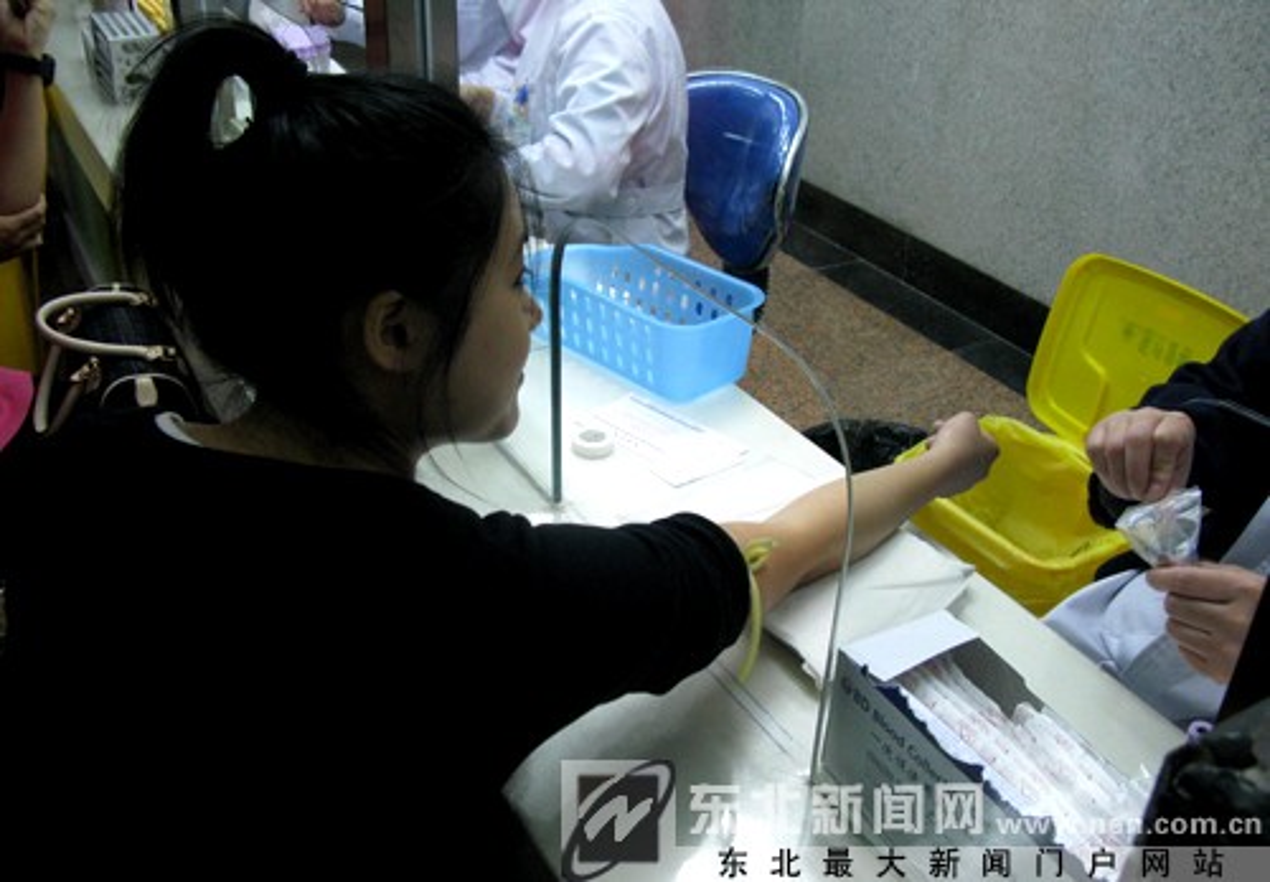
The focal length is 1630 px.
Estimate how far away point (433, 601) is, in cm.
145.1
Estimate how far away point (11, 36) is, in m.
2.709
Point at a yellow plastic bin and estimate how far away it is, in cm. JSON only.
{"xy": [1070, 397], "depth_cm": 238.4}
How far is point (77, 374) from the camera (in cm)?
218.7
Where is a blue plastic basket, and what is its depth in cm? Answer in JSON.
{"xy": [651, 316], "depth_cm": 209.7}
